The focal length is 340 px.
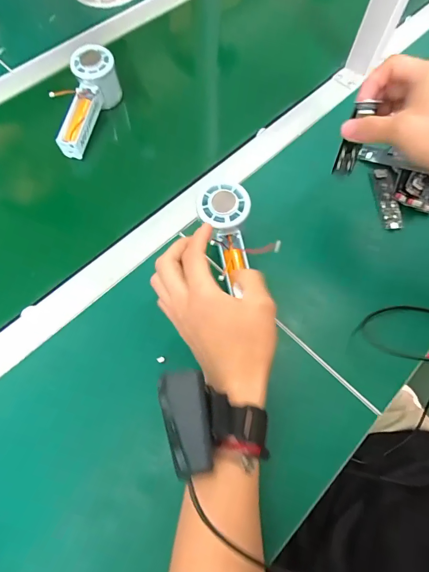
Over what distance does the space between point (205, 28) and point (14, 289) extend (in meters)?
0.885

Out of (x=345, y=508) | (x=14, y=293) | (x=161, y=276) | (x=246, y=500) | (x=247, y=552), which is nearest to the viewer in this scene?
(x=247, y=552)

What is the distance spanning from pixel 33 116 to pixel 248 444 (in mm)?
998

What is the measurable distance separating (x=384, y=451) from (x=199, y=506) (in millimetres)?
312

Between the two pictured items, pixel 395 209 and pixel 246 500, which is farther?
pixel 395 209

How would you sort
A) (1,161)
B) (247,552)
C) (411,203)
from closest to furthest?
(247,552) → (411,203) → (1,161)

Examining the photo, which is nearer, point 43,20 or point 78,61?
point 78,61

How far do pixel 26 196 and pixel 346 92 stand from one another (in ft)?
2.964

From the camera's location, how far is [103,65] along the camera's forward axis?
0.452 m

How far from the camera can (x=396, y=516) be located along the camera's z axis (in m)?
0.307

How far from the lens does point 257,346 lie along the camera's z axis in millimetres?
266

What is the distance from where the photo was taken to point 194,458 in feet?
0.739

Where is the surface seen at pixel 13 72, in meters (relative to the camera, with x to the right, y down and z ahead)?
(-0.304, -0.322, 0.513)

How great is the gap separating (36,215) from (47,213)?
30 millimetres

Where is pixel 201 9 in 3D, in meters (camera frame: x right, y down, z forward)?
(-0.026, -0.562, 0.690)

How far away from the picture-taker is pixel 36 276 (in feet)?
3.561

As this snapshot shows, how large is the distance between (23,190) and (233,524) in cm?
106.0

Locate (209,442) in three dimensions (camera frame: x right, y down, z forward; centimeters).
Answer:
(-0.3, 10.7, 23.3)

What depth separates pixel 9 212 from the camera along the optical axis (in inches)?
39.46

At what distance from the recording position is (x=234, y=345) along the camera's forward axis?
0.858 ft

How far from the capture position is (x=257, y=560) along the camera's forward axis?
0.214m

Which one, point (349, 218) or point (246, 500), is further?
point (349, 218)

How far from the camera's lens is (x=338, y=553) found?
1.018 ft
